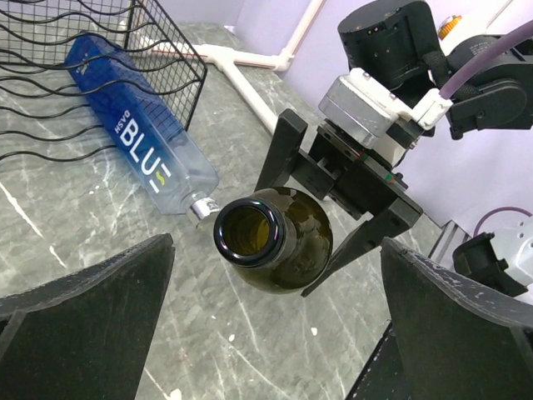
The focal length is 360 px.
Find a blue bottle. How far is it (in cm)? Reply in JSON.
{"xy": [175, 171], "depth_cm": 38.1}
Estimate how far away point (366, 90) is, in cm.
20.4
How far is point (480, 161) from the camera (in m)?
0.707
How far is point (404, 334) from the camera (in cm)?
11.7
